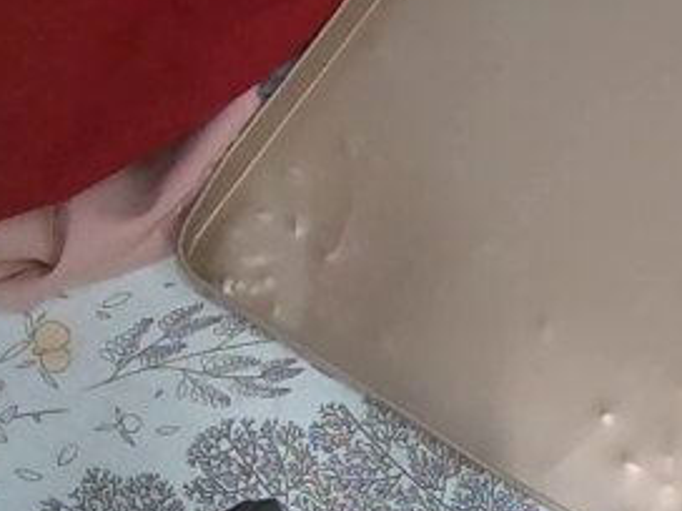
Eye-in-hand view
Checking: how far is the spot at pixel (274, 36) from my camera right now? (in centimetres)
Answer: I'd estimate 36.6 centimetres.
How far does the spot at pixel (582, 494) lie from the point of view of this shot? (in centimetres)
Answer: Estimated at 33.0 centimetres.
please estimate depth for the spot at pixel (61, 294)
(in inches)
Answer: Around 14.3 inches.
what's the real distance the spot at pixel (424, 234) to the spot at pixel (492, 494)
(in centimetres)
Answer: Roughly 8.8 centimetres in a straight line.
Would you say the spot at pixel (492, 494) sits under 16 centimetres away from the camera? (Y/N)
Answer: N.
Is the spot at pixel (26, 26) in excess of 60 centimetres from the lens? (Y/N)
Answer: N.
